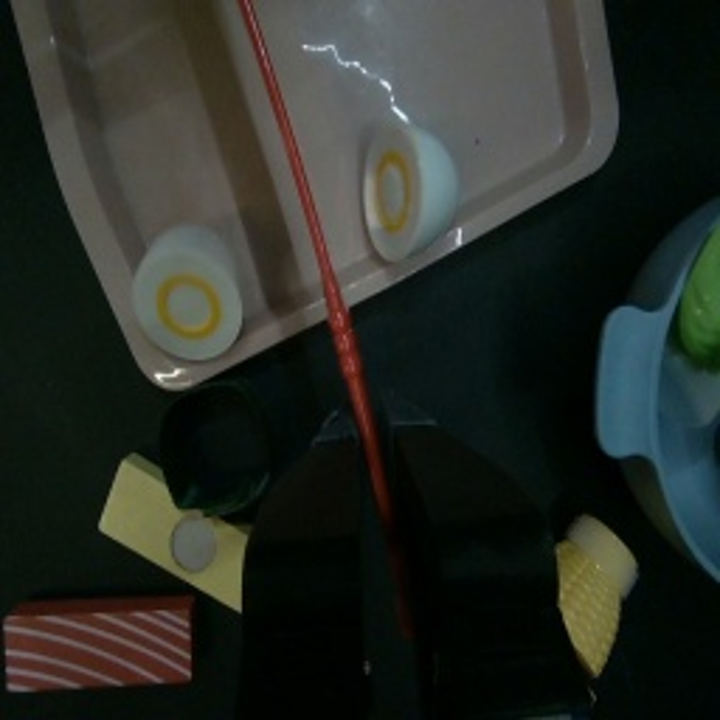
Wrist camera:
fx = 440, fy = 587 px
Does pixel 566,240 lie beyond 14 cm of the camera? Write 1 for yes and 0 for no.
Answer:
1
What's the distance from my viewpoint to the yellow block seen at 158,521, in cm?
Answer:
Roughly 19.3 cm from the viewpoint.
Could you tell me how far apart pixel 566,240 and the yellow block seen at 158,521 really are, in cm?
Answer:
Somewhere around 20.8 cm.
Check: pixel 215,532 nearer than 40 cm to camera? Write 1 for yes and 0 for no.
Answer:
1
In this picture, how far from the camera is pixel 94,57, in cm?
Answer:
Depth: 18.1 cm.
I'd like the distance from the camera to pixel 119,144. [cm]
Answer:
Looks like 18.3 cm.
